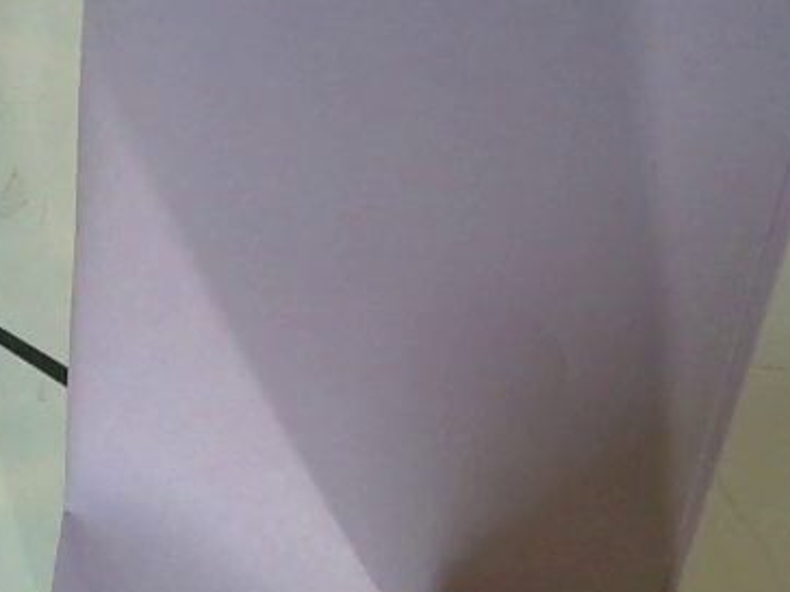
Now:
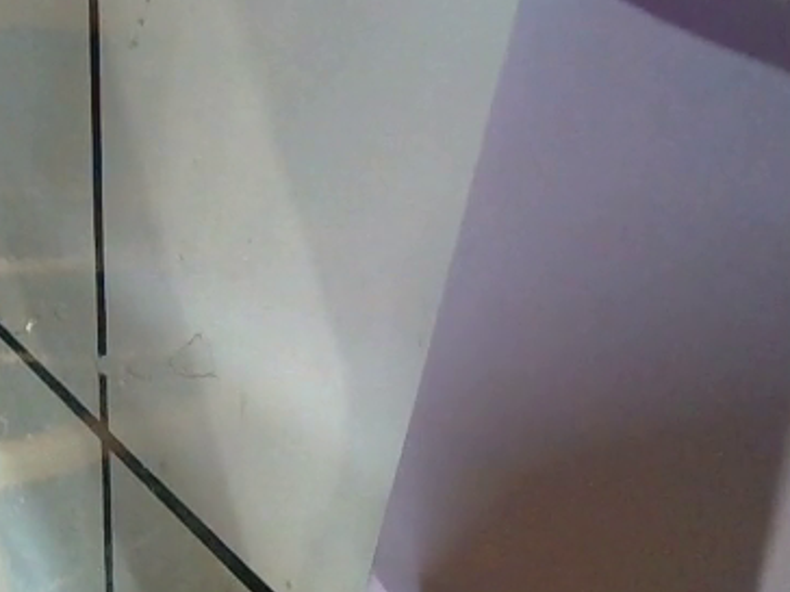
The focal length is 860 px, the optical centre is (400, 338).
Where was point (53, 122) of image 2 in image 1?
out of view
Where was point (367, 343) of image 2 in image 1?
[113, 119]
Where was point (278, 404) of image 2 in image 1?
[65, 201]
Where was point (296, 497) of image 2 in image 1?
[79, 274]
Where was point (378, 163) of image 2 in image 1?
out of view
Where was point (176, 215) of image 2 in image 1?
out of view
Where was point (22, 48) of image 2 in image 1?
out of view
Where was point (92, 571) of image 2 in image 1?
out of view
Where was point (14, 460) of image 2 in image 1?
out of view
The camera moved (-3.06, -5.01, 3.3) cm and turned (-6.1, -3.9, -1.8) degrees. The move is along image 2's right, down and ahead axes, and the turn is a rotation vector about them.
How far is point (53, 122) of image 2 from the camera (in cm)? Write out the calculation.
Match in image 1: out of view, so can't triangulate
Depth ≈ 16.0 cm
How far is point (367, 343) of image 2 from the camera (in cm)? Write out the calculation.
Match in image 1: (113, 119)
Lens distortion: small
Without the rotation = (113, 119) rotated by (6.1, 3.9, 1.8) degrees = (177, 16)
Shift in y = 16 - 343 = -327 px
Pixels from centre = 16 - 338 = -322 px
Depth = (focal length × move down - pixels from centre × move ahead) / shift = (860 × (-5.01) - (-322) × 3.3) / (-327) = (-4308.6 - (-1062.6)) / (-327) = -3246 / (-327) = 9.9 cm
